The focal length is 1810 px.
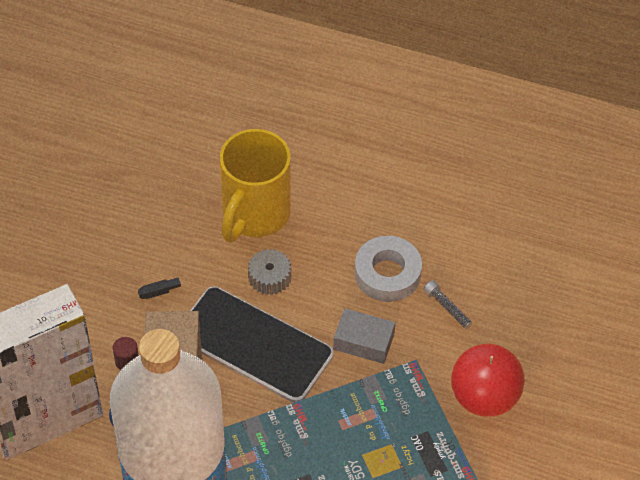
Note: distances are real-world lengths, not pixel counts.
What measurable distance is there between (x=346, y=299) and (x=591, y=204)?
27.4 centimetres

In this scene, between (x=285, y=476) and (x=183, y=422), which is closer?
(x=183, y=422)

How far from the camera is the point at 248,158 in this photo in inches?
70.84

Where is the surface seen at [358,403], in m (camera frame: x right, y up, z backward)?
(0.036, -0.152, -1.679)

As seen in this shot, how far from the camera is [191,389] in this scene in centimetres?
139.6

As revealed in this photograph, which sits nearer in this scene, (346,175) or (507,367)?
(507,367)

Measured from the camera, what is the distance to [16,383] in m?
1.56

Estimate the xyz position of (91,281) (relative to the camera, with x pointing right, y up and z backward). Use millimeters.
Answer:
(-223, -41, -1769)

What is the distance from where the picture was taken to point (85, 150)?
185.9 cm

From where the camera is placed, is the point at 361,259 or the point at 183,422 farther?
the point at 361,259

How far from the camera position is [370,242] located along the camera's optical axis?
177.5 centimetres

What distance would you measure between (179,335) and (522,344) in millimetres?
339

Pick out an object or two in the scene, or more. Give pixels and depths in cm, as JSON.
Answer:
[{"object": "block", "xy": [364, 336], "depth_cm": 171.0}, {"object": "bolt", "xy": [446, 303], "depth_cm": 174.6}]

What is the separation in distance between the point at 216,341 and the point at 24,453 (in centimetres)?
20.8

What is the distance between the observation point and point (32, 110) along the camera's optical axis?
188.8 cm

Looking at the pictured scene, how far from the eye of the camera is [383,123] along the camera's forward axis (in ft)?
6.18

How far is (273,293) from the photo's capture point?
176.3cm

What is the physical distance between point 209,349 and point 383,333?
0.17 meters
